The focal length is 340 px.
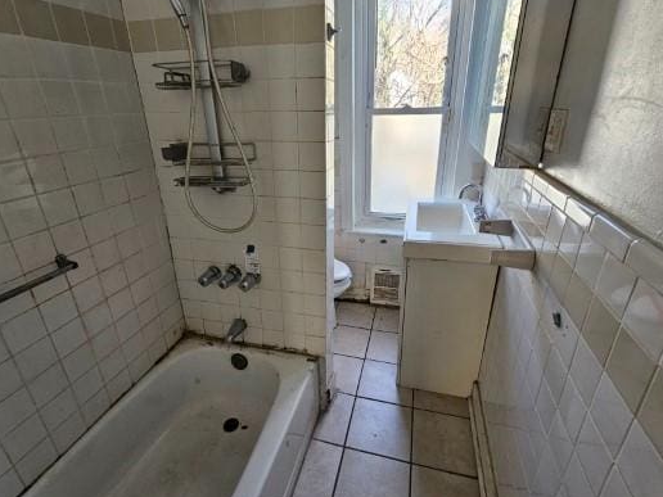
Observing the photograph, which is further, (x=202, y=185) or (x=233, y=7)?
(x=202, y=185)

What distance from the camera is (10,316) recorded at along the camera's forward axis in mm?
920

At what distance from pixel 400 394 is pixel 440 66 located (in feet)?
6.18

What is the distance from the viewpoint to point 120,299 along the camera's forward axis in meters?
1.28

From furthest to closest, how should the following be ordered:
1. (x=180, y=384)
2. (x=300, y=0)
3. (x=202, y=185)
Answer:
(x=180, y=384) → (x=202, y=185) → (x=300, y=0)

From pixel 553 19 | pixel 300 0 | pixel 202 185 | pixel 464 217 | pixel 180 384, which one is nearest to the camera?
pixel 553 19

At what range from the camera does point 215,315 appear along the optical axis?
1610 mm

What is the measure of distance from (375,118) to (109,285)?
1.78 meters

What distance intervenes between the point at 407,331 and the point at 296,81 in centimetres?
121

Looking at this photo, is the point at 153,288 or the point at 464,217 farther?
the point at 464,217

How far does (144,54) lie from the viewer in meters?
1.21

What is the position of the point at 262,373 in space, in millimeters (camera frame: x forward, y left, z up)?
(1525, 313, -563)

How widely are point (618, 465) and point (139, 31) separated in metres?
1.73

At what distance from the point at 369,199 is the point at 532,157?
4.87 feet

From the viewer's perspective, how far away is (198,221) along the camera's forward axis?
142 centimetres

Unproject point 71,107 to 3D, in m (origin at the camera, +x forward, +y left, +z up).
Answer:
(1.03, 0.81, 0.44)

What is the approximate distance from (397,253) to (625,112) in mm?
1757

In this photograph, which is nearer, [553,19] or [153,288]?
[553,19]

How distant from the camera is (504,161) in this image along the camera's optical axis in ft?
3.69

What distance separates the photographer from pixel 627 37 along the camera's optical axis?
64 cm

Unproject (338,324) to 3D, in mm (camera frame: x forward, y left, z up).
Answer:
(2317, -44, -518)

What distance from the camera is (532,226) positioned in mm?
1078

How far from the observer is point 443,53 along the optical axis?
6.53ft
